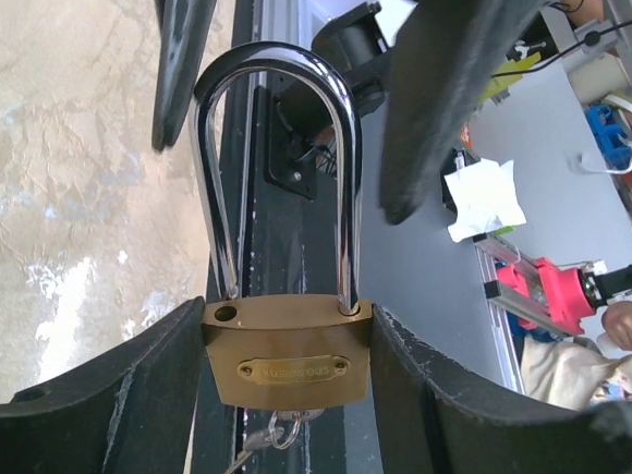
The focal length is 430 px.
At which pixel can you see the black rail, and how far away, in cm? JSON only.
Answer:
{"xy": [282, 250], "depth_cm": 41.6}

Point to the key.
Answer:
[265, 444]

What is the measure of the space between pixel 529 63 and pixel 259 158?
67.6cm

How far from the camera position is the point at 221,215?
0.421 feet

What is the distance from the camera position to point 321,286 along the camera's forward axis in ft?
1.441

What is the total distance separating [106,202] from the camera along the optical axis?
0.307 metres

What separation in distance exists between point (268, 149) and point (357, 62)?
0.411 ft

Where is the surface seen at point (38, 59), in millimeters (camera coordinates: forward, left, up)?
(308, 204, 131)

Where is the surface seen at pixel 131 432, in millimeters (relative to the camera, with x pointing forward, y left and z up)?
(78, 35, -37)

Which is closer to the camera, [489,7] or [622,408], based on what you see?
[622,408]

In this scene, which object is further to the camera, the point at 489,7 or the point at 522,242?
the point at 522,242

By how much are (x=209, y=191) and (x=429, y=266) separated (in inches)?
21.93

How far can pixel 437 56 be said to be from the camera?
0.330 feet

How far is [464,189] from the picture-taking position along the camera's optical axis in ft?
2.416

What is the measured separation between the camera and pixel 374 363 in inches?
4.83

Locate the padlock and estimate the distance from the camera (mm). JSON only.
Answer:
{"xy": [287, 362], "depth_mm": 140}

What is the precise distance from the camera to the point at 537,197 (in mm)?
2584

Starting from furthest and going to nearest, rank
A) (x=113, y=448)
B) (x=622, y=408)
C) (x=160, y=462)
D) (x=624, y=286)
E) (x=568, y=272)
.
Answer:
(x=568, y=272)
(x=624, y=286)
(x=160, y=462)
(x=113, y=448)
(x=622, y=408)

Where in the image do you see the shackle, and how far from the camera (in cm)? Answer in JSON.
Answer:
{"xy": [349, 161], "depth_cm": 11.3}

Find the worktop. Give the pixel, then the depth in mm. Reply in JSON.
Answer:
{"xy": [53, 172], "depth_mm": 286}

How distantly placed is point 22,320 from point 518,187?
2864mm

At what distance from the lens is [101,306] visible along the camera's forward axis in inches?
10.95
